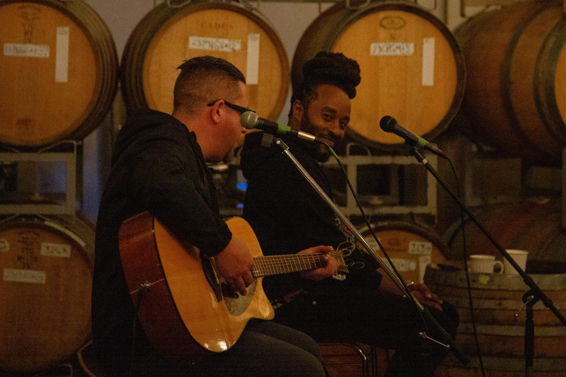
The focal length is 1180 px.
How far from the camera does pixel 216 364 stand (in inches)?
132

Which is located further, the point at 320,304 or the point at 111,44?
the point at 111,44

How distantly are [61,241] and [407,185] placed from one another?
231 cm

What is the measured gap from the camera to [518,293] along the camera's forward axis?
5.07 metres

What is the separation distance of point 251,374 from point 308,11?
5.77 meters

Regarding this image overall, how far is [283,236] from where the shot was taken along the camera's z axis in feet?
15.5

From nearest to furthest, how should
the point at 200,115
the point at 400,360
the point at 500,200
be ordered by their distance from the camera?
1. the point at 200,115
2. the point at 400,360
3. the point at 500,200

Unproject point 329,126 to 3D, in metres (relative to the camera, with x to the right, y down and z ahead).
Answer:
(0.21, -0.28, 5.26)

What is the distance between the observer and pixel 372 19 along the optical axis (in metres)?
6.39

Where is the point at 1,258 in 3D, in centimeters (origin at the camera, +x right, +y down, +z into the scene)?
(-142, 36, 598)

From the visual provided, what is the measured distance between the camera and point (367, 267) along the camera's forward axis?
16.2ft

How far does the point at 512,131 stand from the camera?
7.08m

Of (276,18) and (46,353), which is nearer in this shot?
(46,353)

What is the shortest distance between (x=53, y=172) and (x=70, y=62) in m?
2.23

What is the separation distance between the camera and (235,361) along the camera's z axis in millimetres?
3408

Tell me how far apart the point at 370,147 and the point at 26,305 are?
2066mm

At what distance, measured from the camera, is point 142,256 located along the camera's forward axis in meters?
3.19

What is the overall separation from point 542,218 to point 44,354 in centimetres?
292

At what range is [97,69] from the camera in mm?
5996

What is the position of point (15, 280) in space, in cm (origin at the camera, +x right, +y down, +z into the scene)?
(-135, 46, 599)

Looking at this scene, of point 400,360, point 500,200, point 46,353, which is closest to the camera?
point 400,360

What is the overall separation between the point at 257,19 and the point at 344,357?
208cm
